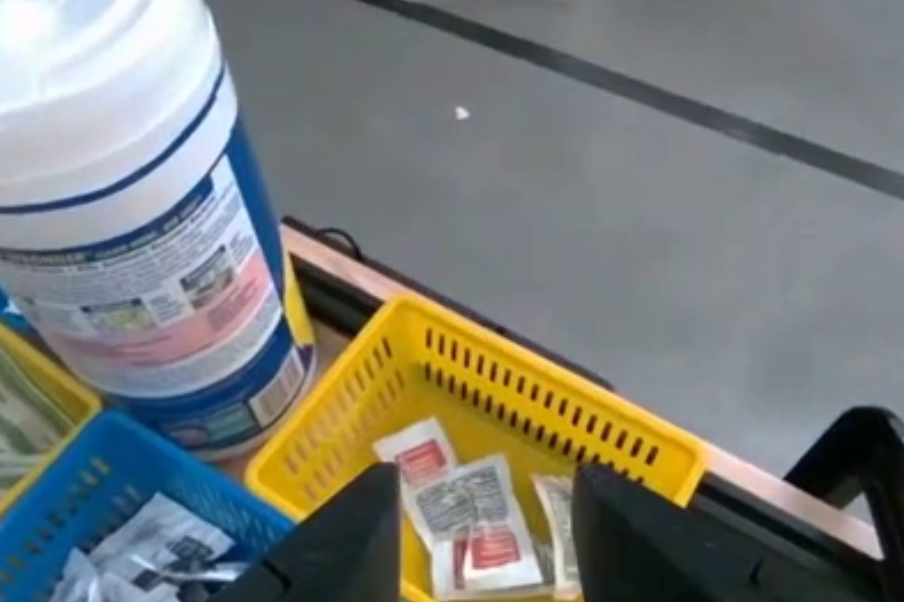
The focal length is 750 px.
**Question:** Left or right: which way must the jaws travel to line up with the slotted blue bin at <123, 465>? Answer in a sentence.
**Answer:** The slotted blue bin at <123, 465> is positioned to the gripper's left.

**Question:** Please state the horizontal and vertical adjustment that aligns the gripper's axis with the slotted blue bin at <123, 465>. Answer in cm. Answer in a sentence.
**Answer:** The sideways and vertical offset from the gripper's axis to the slotted blue bin at <123, 465> is 14.5 cm left and 10.2 cm down.

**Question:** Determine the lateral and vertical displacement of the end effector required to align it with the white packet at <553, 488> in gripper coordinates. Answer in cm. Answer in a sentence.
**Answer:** Aligning the claw with the white packet at <553, 488> in the gripper's own frame takes 4.7 cm right and 11.5 cm down.

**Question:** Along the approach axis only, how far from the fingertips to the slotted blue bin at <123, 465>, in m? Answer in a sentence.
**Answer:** Only counting the approach direction, the slotted blue bin at <123, 465> is forward of the fingertip plane by 0.195 m.

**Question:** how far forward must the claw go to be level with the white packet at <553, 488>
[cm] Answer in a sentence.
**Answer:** Moving straight along its axis, the tool tip reaches the level of the white packet at <553, 488> after 19.7 cm.

